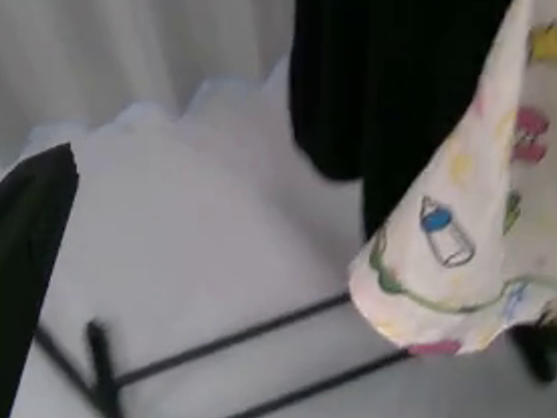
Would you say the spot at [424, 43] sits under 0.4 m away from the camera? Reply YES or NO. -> NO
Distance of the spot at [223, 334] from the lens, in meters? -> 1.212 m from the camera.
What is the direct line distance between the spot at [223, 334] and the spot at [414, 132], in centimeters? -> It comes to 63.9 cm.
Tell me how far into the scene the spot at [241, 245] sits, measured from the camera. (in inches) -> Around 52.4 in.
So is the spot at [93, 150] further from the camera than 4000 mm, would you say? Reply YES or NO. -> NO
